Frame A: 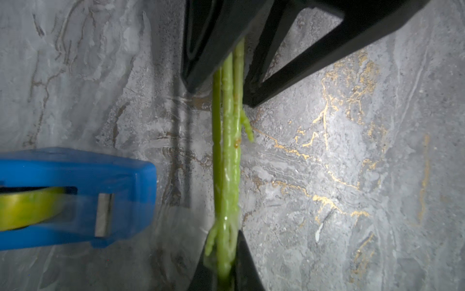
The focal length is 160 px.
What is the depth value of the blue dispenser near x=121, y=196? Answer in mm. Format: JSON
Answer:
{"value_mm": 108}
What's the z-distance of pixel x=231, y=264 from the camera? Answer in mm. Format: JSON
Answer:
{"value_mm": 67}
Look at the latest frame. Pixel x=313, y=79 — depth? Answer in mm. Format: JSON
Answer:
{"value_mm": 131}
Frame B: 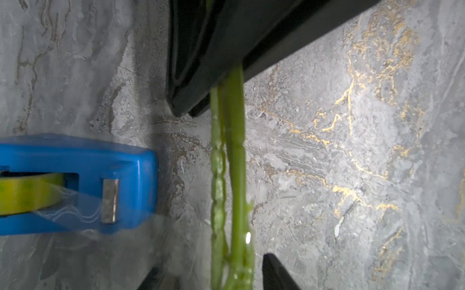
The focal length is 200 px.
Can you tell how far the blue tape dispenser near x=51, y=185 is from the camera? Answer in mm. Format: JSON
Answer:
{"value_mm": 111}
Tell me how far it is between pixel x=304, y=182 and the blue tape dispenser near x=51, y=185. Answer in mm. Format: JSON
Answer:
{"value_mm": 162}
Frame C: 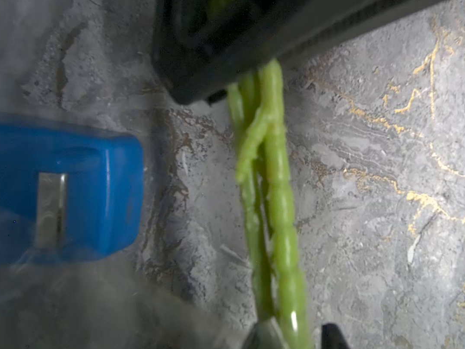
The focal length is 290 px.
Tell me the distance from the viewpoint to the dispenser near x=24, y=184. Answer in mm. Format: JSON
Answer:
{"value_mm": 127}
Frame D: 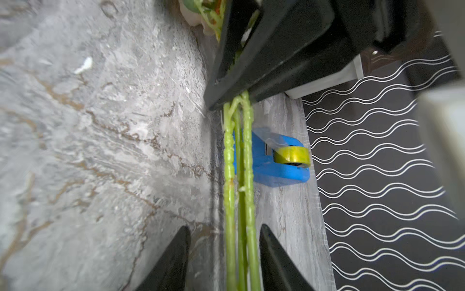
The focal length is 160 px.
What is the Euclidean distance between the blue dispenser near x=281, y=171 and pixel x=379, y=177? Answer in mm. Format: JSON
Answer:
{"value_mm": 343}
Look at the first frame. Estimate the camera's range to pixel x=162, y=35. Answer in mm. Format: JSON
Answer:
{"value_mm": 135}
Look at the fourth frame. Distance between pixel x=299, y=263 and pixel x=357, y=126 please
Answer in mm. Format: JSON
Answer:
{"value_mm": 343}
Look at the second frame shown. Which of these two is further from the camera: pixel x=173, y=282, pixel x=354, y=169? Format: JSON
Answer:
{"value": "pixel x=354, y=169"}
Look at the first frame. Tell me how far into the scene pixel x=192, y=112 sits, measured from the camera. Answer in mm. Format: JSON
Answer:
{"value_mm": 135}
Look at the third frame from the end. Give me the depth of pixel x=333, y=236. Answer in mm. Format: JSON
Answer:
{"value_mm": 154}
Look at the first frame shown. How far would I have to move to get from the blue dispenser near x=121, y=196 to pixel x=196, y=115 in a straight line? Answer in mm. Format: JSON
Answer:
{"value_mm": 75}
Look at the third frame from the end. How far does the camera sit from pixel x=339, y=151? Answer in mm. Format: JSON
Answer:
{"value_mm": 148}
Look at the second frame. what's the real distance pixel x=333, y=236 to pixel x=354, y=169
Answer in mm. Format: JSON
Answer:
{"value_mm": 48}
